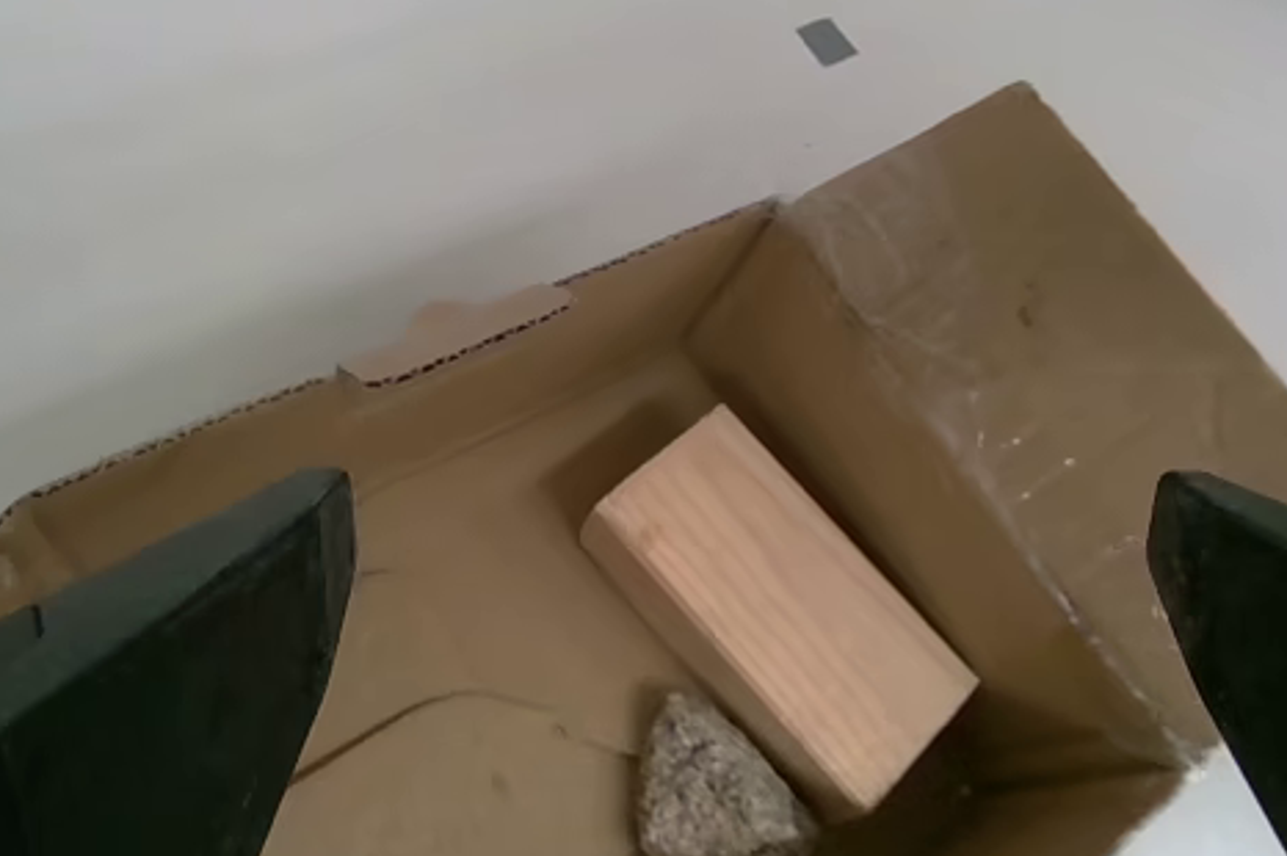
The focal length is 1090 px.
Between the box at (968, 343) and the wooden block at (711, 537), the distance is 0.103 m.
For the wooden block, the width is 0.064 m.
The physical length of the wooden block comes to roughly 0.123 m.
